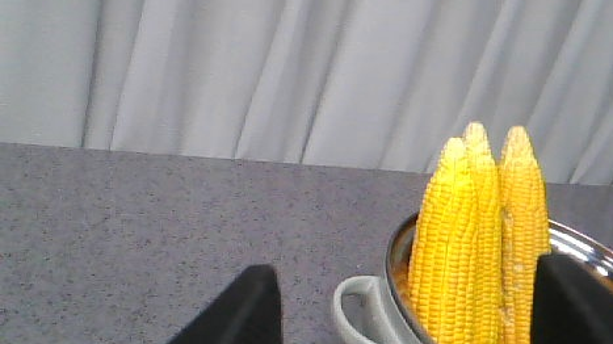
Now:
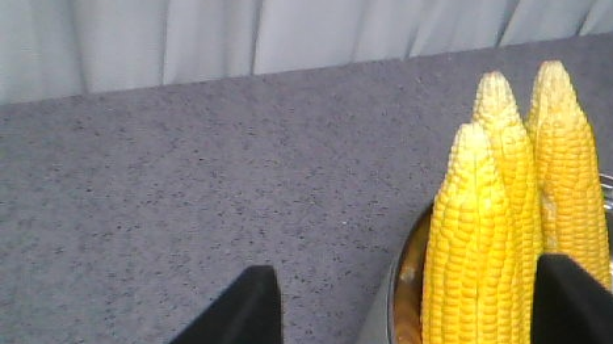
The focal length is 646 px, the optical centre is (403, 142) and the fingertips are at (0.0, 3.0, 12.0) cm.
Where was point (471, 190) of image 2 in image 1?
[451, 174]
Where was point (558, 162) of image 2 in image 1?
[516, 189]
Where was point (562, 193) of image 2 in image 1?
[517, 211]
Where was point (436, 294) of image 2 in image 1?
[420, 241]
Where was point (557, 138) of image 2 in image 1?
[516, 173]
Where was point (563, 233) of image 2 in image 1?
[517, 240]
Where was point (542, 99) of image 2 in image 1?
[509, 148]
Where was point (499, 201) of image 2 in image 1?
[469, 184]
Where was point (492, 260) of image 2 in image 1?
[460, 219]
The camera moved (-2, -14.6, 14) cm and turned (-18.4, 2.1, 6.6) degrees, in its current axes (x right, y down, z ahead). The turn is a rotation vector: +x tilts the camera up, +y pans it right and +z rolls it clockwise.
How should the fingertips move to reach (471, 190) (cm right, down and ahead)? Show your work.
In image 1: (451, 174)
Lens distortion: small
Without the rotation = (451, 174) rotated by (18.4, -2.1, -6.6) degrees = (420, -42)
Parallax in y = -42 − 190 = -232 px
Pixels from centre = -42 − 142 = -184 px
Depth = (focal length × move down − pixels from centre × move ahead) / parallax = (646 × (-14.6) − (-184) × 14) / (-232) = (-9431.6 − (-2576)) / (-232) = -6855.6 / (-232) = 29.6 cm
Right of the camera = (x − centre x) × depth / focal length = (471 − 403) × 29.6 / 646 = 3.1 cm
Down from the camera = (y − centre y) × depth / focal length = (190 − 142) × 29.6 / 646 = 2.2 cm
Offset = (right, down, depth) − fingertips = (3.1, 2.2, 29.6) − (0.0, 3.0, 12.0) = (3.1, -0.8, 17.6) cm
Is that point where the fingertips would close? no
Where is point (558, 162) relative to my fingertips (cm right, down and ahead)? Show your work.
In image 1: (516, 189)
Lens distortion: small
Without the rotation = (516, 189) rotated by (18.4, -2.1, -6.6) degrees = (487, -34)
Parallax in y = -34 − 162 = -196 px
Pixels from centre = -34 − 142 = -176 px
Depth = (focal length × move down − pixels from centre × move ahead) / parallax = (646 × (-14.6) − (-176) × 14) / (-196) = (-9431.6 − (-2464)) / (-196) = -6967.6 / (-196) = 35.5 cm
Right of the camera = (x − centre x) × depth / focal length = (558 − 403) × 35.5 / 646 = 8.5 cm
Down from the camera = (y − centre y) × depth / focal length = (162 − 142) × 35.5 / 646 = 1.1 cm
Offset = (right, down, depth) − fingertips = (8.5, 1.1, 35.5) − (0.0, 3.0, 12.0) = (8.5, -1.9, 23.5) cm
Is that point where the fingertips would close? no
